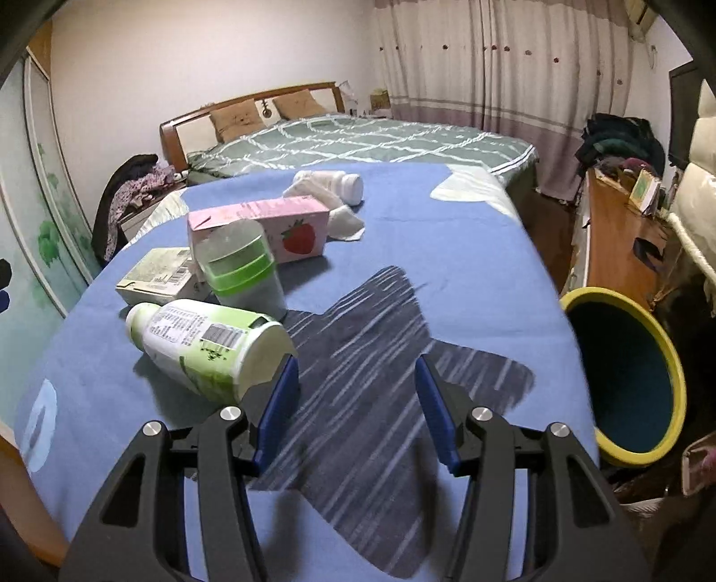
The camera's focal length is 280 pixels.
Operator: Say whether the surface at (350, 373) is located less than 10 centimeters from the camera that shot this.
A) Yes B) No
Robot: B)
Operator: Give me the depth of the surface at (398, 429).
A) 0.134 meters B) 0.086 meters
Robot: A)
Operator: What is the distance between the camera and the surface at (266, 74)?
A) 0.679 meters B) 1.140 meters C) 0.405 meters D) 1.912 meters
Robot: D)
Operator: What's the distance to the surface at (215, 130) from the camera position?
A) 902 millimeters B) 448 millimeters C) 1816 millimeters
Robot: C)
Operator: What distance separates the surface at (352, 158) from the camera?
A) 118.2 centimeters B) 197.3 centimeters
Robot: A)
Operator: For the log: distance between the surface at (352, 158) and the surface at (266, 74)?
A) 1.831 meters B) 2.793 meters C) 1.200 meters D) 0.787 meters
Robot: A)
